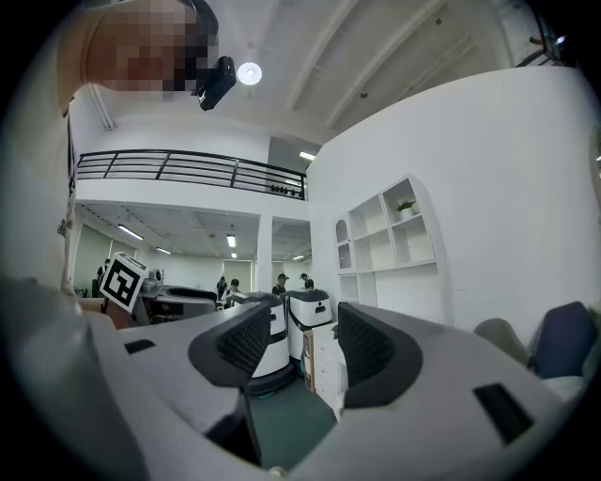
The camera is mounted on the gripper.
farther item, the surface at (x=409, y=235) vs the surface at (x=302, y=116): The surface at (x=302, y=116).
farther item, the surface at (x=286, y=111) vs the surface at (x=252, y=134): The surface at (x=286, y=111).
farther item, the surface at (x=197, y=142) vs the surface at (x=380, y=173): The surface at (x=197, y=142).
